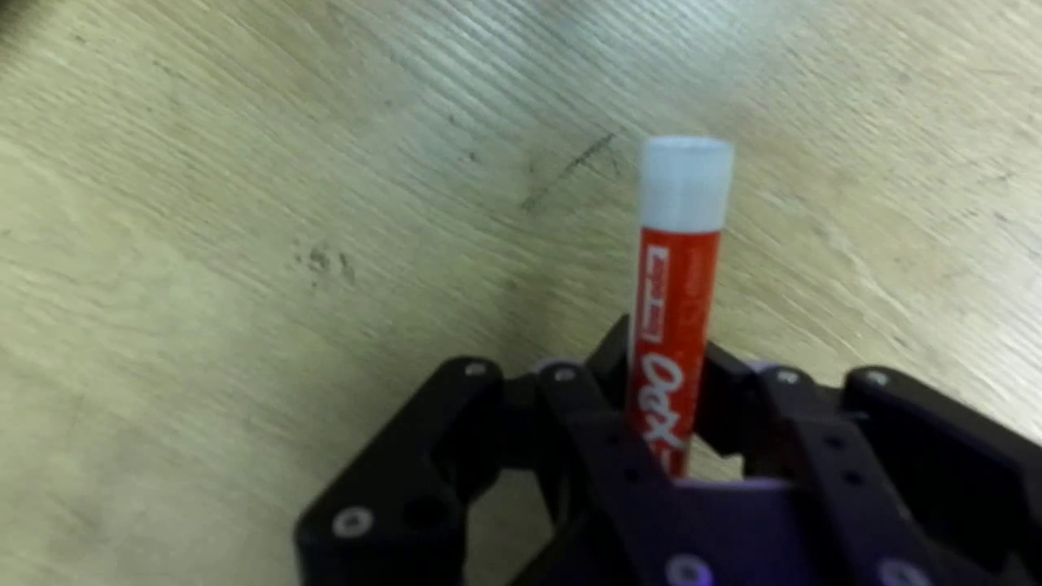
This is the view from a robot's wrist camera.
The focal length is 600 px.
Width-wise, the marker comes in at 16 millimeters.
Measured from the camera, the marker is 118 millimeters away.
